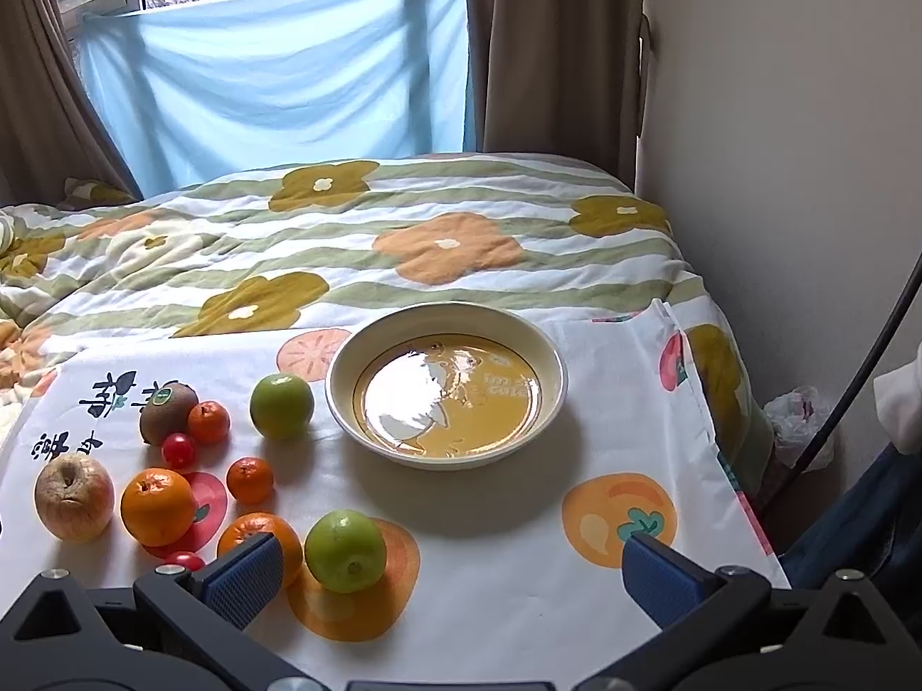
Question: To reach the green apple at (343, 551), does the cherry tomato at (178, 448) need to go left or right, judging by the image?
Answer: right

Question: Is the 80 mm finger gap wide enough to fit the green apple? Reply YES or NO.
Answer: YES

